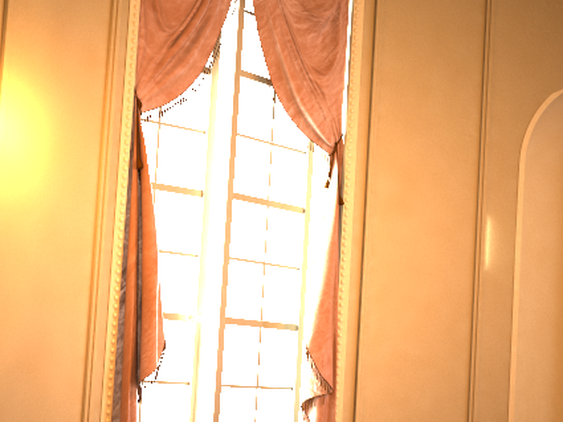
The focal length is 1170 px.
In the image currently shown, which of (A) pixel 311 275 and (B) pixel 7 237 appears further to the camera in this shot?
(A) pixel 311 275

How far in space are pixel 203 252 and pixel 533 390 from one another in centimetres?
219

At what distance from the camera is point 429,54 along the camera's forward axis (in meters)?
6.39

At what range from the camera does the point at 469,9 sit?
256 inches

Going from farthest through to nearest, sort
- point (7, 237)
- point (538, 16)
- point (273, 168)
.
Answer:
point (538, 16) > point (273, 168) > point (7, 237)

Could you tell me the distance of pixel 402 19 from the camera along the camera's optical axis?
20.8ft

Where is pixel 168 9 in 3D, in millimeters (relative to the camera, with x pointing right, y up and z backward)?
(-525, 932, -5483)

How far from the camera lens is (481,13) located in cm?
651

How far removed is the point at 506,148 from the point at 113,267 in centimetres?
242

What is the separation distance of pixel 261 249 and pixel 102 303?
3.71ft

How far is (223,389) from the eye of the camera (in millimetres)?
5723

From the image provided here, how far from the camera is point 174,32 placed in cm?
547

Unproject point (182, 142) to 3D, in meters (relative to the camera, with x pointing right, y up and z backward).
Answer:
(-0.49, 0.34, -5.79)

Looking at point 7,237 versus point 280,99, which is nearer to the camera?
point 7,237

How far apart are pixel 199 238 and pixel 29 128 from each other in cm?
130

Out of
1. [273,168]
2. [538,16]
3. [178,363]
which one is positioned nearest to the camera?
[178,363]

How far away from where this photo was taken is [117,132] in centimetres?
522

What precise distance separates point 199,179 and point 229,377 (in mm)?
997

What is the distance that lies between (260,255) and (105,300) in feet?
3.59

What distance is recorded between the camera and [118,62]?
17.2 feet

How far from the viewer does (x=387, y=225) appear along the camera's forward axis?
244 inches

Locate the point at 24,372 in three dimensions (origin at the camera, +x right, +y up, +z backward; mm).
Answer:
(-1045, -657, -4704)

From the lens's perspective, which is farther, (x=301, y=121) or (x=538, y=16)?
(x=538, y=16)
